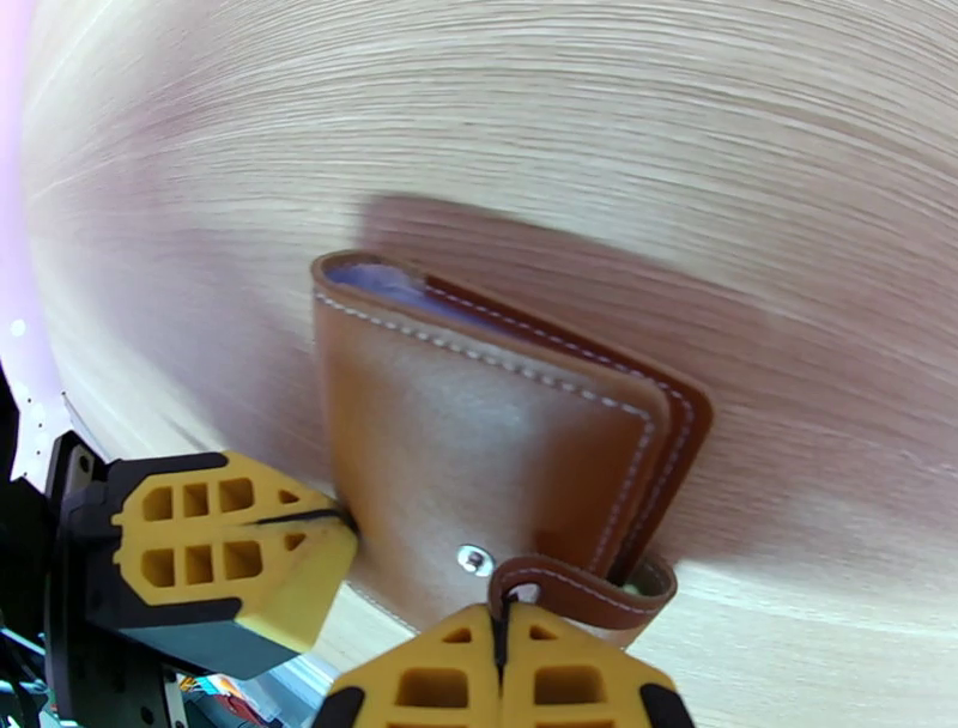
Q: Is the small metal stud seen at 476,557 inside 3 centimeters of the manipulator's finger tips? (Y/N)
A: Y
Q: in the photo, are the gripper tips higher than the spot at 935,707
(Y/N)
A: Y
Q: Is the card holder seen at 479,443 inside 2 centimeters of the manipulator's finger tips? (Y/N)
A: N
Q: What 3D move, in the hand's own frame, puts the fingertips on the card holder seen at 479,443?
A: 0.5 centimeters to the left, then 3.7 centimeters up, then 1.1 centimeters forward
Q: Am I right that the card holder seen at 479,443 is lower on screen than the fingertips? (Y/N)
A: N
